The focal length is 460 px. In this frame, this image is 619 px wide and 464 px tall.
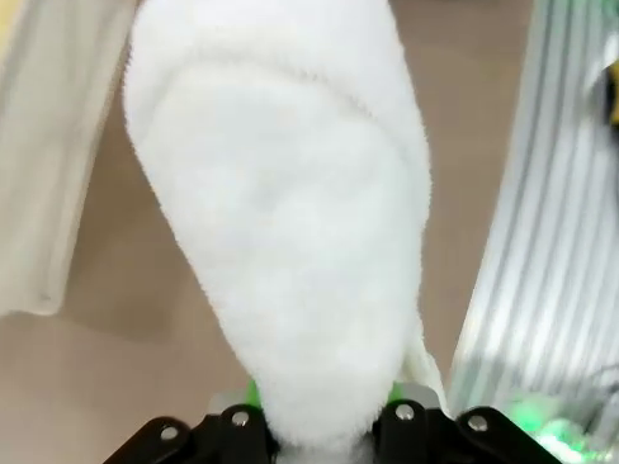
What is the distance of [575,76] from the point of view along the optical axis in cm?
49.5

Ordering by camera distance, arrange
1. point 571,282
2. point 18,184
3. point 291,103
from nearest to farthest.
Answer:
point 291,103 < point 18,184 < point 571,282

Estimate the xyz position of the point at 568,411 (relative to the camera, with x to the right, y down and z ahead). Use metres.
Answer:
(0.316, 0.219, 0.468)

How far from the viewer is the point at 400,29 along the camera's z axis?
34.3 cm

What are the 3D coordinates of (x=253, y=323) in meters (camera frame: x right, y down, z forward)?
(-0.011, 0.019, 0.091)

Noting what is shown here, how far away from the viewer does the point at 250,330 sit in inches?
3.62

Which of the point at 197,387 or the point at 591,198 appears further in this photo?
the point at 591,198

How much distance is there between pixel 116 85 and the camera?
33.7 cm

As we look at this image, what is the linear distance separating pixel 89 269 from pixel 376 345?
311 millimetres

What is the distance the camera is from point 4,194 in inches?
9.23

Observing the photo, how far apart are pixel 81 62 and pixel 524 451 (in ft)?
1.063

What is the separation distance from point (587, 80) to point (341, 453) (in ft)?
1.908

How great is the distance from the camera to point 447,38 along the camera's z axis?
0.343 m

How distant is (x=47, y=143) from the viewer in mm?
266

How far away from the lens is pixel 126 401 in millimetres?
342

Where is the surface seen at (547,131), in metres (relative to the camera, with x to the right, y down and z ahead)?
(0.284, -0.121, 0.491)

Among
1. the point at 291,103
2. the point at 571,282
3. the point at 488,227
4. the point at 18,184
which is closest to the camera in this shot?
the point at 291,103

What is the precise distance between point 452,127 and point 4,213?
1.064 feet

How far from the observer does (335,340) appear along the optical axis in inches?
3.66

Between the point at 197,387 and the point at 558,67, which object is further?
the point at 558,67

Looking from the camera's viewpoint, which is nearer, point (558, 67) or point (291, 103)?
point (291, 103)

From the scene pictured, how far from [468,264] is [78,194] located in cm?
30.8

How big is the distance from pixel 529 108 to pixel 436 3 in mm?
219
